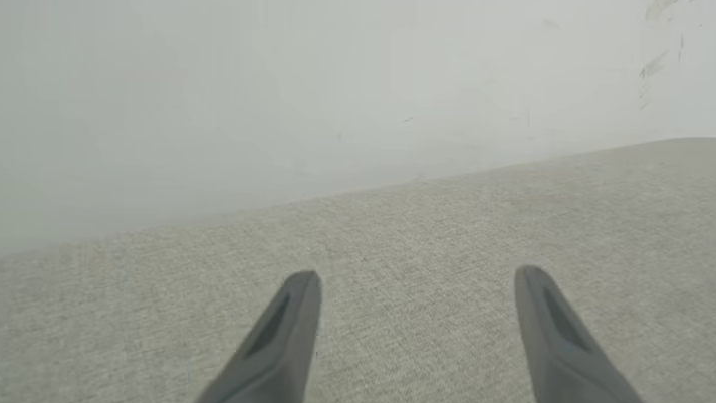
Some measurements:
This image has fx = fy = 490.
Question: Can you tell how far the pale wall at (203,53) is from the camera in centimetres?
Answer: 39.4 centimetres

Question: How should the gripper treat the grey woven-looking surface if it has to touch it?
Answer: Press on it only lightly and avoid dragging the fingertips, so the surface doesn't get snagged or scuffed.

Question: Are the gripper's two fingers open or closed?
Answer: The two fingers are open, with a gap between them.

Question: Determine whether the spot at (190,195) or the spot at (657,354) is closer to the camera.
Answer: the spot at (657,354)

Question: Find the depth of the spot at (110,193). Give it in centimetres.
Answer: 40.9 centimetres

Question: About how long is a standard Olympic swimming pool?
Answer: 50 metres

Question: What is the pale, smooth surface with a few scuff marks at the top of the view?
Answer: It looks like a white wall.

Question: Is it the spot at (60,144) or the spot at (450,68) that's farther from the camera?
Answer: the spot at (450,68)

